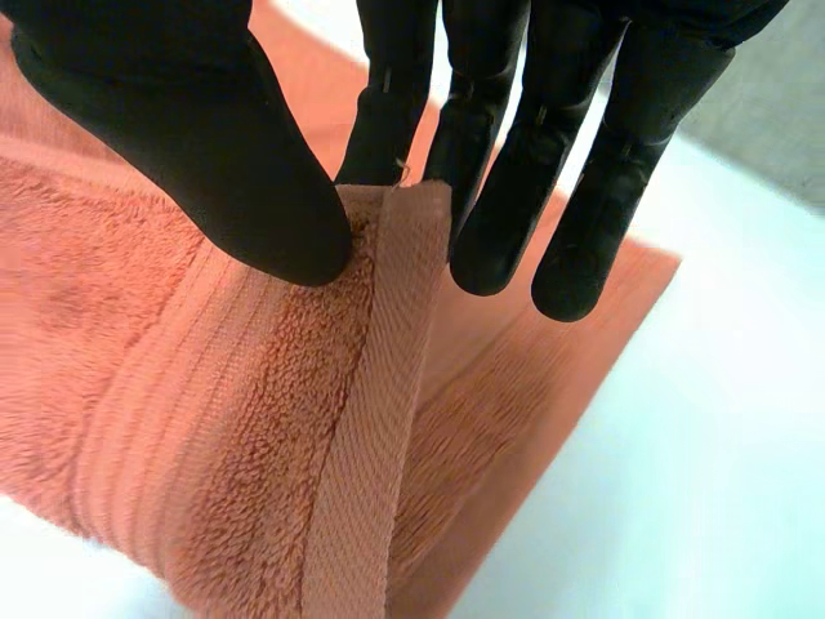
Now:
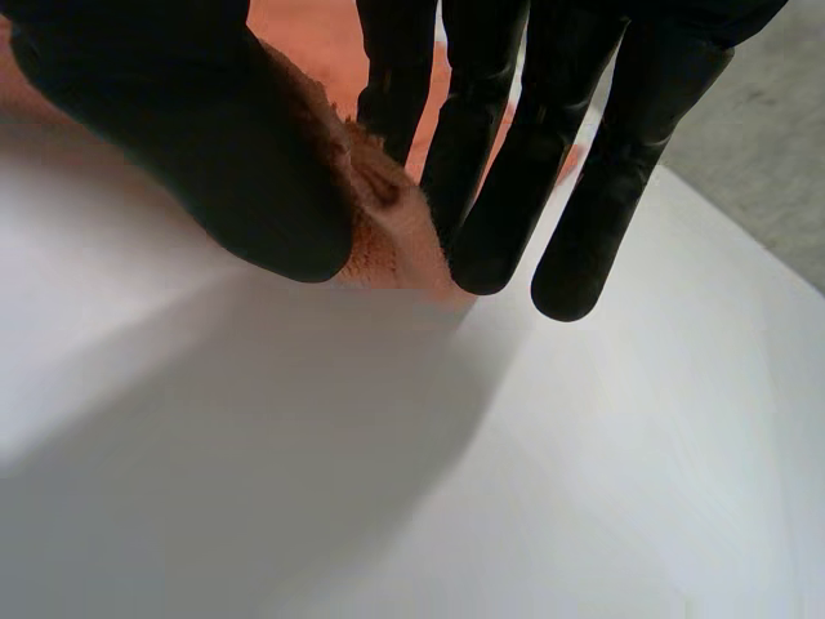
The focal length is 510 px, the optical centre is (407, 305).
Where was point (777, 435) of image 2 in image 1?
out of view
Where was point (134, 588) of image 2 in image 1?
out of view
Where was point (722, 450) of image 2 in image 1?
out of view
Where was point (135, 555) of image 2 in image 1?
out of view
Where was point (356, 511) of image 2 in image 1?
out of view
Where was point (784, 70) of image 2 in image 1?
out of view
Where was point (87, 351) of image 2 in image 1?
out of view
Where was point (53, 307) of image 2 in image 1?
out of view
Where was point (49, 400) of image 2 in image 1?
out of view
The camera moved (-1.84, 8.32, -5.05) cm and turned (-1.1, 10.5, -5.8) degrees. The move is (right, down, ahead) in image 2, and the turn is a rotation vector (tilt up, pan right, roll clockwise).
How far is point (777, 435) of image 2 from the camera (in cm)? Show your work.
In image 1: out of view, so can't triangulate
Depth ≈ 27.8 cm
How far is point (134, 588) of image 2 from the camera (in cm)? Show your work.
In image 1: out of view, so can't triangulate
Depth ≈ 10.4 cm
